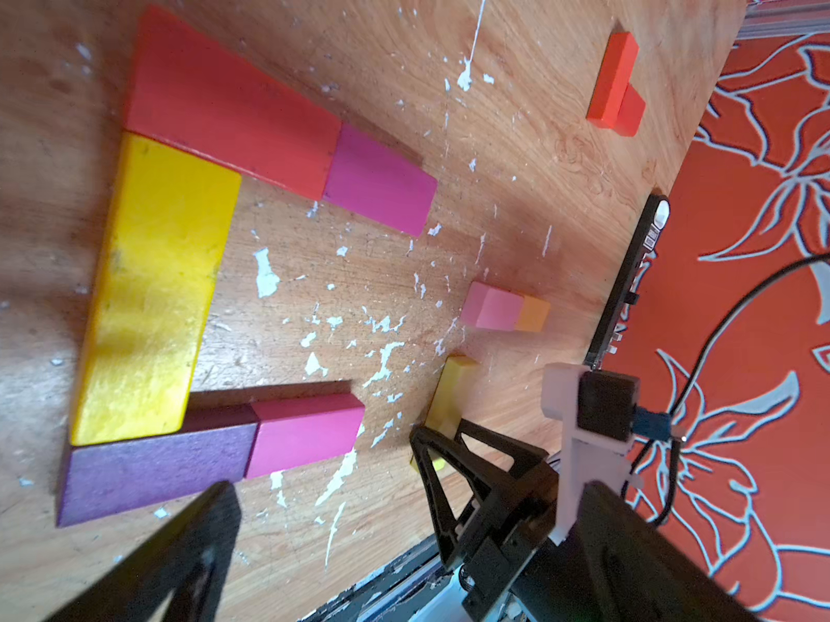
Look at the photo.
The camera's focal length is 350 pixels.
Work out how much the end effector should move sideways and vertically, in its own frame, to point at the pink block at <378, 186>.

1.2 cm left, 6.1 cm up

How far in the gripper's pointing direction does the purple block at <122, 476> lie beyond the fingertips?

1.8 cm

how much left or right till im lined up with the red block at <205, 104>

5.8 cm left

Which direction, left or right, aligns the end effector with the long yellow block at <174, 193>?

left

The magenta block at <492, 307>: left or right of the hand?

right

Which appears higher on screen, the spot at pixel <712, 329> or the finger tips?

the spot at pixel <712, 329>

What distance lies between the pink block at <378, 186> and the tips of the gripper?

11.1 cm

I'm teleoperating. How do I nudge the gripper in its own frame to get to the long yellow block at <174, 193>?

6.8 cm left, 6.8 cm up, 4.2 cm forward

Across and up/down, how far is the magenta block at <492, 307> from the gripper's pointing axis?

6.2 cm right, 3.0 cm down

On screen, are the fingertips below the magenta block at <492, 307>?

yes

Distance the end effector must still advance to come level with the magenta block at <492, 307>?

16.1 cm

